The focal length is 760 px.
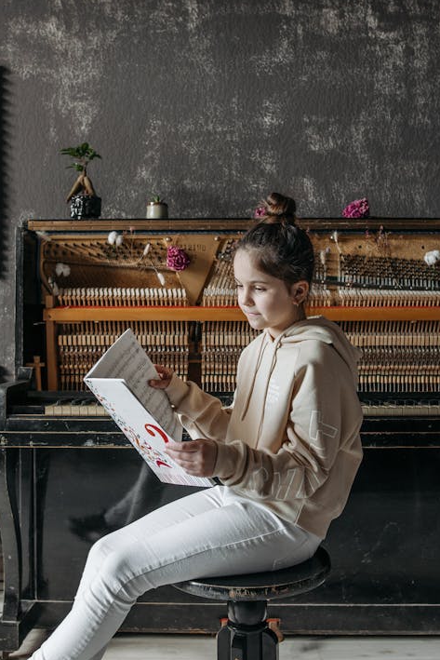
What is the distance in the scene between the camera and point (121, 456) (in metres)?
3.15

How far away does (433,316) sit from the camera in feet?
10.7

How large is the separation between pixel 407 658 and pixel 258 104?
2.72 m

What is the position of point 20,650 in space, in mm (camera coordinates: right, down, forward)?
(-829, 1325, 3136)

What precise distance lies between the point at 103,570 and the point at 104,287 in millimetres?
1586

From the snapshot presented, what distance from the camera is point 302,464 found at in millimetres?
1928

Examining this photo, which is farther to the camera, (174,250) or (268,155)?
(268,155)

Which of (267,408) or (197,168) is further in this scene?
(197,168)

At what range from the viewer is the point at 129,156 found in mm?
3982

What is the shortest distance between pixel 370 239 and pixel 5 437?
5.76ft

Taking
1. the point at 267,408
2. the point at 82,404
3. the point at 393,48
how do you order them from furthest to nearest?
the point at 393,48 → the point at 82,404 → the point at 267,408

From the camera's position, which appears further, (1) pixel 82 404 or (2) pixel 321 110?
(2) pixel 321 110

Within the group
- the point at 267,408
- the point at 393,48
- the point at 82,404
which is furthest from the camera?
the point at 393,48

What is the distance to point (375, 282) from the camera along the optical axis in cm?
334

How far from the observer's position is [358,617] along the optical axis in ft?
10.5

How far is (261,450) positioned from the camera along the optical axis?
78.1 inches

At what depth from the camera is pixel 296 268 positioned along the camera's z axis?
6.88ft

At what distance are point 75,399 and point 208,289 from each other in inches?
29.8

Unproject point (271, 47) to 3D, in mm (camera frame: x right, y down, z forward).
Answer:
(268, -1477, 3940)

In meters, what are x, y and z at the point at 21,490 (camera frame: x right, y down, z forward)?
(-0.84, 0.68, 3.20)

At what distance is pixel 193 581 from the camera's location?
2098 mm

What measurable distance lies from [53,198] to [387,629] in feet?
8.70

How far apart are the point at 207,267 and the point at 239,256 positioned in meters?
1.23
